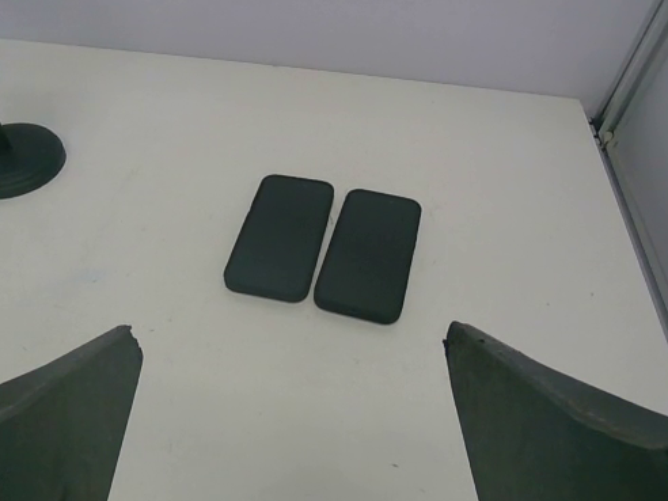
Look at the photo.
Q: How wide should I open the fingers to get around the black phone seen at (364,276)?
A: Close to 7.4 cm.
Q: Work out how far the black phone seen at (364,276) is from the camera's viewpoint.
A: That's 45.7 cm.
